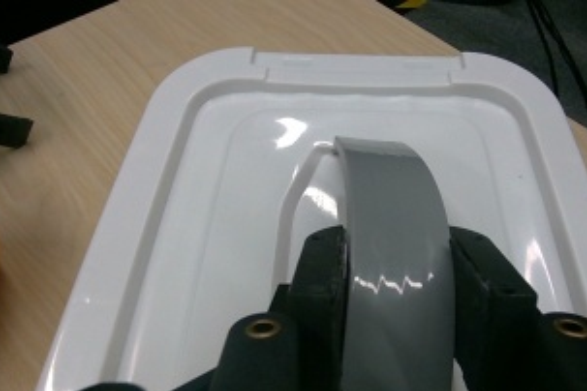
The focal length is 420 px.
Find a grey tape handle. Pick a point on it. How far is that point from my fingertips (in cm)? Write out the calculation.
Where the fingertips would meet: at (390, 256), depth ≈ 11.2 cm
Grey tape handle: at (396, 380), depth ≈ 8.3 cm
Ahead = object depth - fingertip depth = 8.3 - 11.2 = -2.9 cm
Right of the fingertips ≈ -0.1 cm
Down from the fingertips ≈ 2.3 cm
Straight-line distance = sqrt(ahead^2 + right^2 + down^2) = sqrt((-2.9)^2 + (-0.1)^2 + 2.3^2) = 3.7 cm
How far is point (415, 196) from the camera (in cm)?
11.3
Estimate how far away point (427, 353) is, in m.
0.09
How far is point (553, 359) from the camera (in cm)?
6.4
